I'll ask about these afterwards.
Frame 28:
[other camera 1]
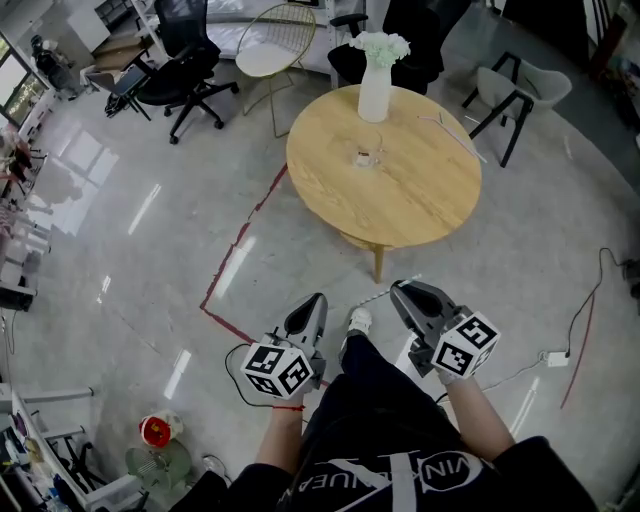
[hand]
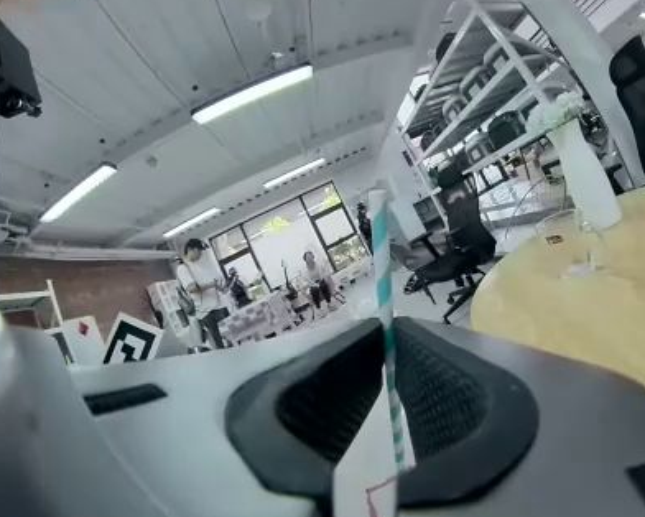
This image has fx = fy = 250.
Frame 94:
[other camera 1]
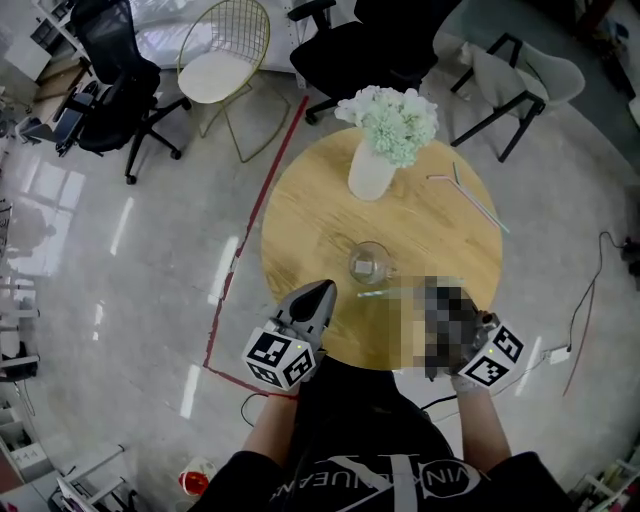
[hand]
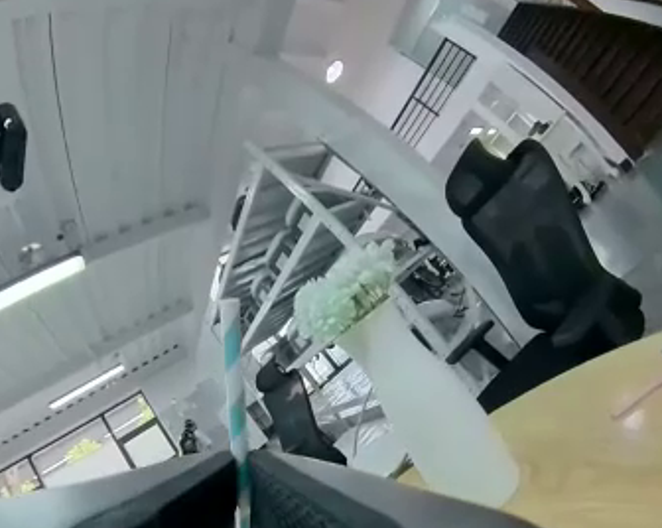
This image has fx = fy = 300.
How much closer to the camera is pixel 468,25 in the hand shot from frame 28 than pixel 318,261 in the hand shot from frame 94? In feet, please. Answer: 3.4
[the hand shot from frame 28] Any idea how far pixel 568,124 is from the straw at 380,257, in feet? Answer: 1.8
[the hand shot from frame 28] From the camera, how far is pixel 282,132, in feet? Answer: 11.5
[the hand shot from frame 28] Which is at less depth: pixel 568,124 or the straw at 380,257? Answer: straw at 380,257
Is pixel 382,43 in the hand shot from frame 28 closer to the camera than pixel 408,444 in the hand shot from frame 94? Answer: No
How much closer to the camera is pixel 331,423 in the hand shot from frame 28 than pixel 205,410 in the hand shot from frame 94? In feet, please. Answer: 13.5
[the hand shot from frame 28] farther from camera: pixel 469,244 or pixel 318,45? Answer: pixel 318,45
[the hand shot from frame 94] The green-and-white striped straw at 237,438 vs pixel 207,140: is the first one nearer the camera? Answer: Yes
